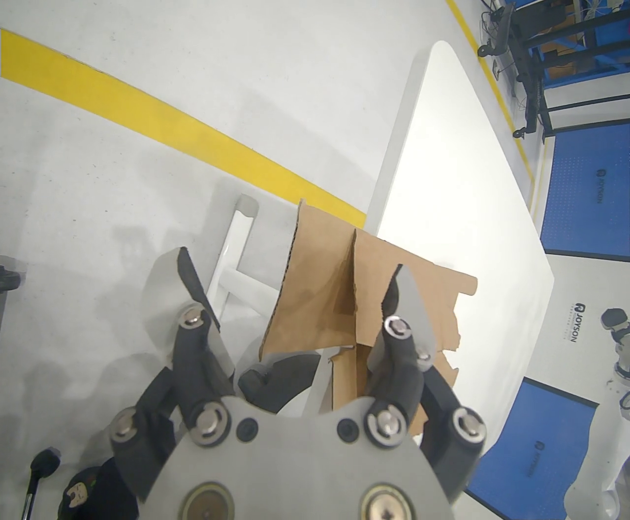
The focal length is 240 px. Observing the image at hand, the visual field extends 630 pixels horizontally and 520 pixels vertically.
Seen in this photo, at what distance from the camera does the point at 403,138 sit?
0.167 metres

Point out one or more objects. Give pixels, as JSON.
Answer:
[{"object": "carton", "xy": [326, 280]}]

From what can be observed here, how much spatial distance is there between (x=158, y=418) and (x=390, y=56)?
56.41 inches

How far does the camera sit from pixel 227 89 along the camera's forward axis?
2.147 ft

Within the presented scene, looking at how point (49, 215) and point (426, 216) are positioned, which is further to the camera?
point (49, 215)

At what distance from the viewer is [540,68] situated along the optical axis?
1712mm

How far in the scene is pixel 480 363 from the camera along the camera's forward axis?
385 millimetres

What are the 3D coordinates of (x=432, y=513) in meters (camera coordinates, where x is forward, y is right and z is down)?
(0.043, 0.026, 0.050)

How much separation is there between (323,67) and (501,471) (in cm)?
331.8

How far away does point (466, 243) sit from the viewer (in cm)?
25.5

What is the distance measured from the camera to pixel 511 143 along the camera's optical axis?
2.045m

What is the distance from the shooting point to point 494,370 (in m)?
0.475

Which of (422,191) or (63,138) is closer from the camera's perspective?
(422,191)

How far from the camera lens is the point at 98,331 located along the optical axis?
55.3 centimetres

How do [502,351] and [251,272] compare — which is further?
[251,272]

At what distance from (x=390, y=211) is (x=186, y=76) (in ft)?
2.368

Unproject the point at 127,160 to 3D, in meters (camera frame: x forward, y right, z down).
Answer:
(0.549, -0.419, -0.250)

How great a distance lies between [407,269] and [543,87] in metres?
3.600
